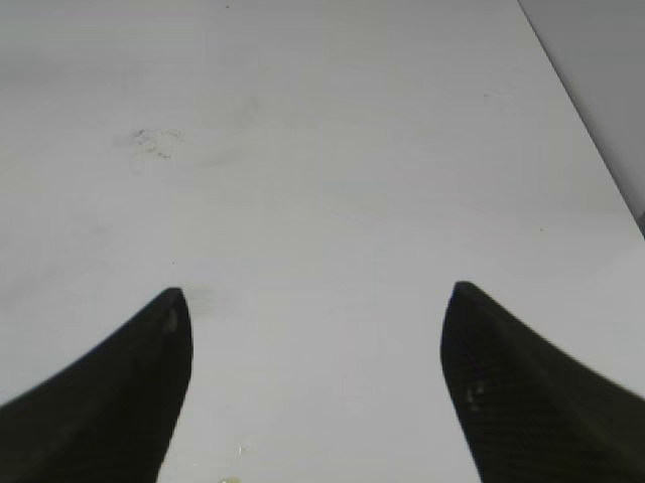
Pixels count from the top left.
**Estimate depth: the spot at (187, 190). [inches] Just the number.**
16.9

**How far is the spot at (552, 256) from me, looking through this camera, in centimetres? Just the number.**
39.2

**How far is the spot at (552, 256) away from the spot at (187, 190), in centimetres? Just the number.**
30.6

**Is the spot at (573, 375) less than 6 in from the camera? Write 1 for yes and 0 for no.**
1

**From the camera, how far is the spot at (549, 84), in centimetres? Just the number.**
52.4

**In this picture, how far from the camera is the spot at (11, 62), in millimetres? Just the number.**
539

